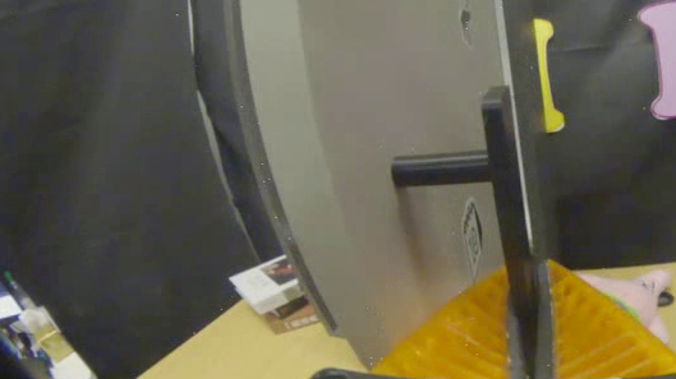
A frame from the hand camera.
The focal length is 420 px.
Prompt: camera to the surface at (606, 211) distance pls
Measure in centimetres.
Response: 83.7cm

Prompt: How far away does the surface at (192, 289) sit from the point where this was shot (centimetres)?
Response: 124.5cm

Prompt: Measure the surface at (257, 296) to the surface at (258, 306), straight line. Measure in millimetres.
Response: 28mm

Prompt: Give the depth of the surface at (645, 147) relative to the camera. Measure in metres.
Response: 0.730m

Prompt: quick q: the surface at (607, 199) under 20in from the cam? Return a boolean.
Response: false

